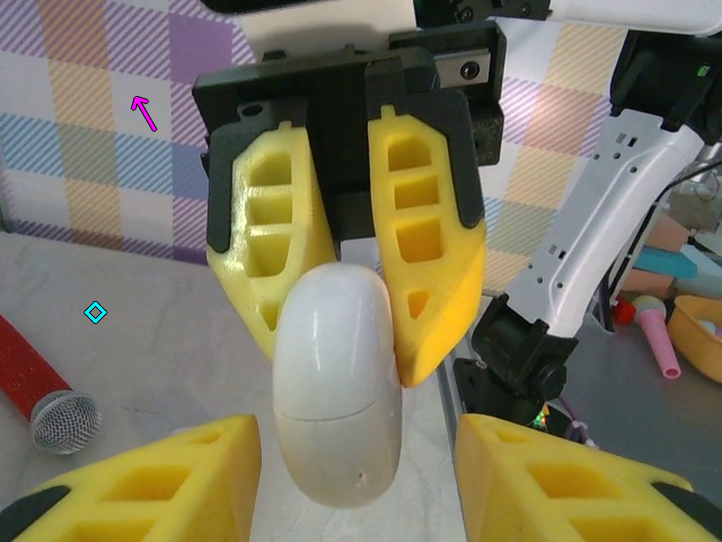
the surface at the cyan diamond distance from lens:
0.55m
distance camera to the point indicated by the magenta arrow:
0.65m
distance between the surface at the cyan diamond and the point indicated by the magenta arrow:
0.33m
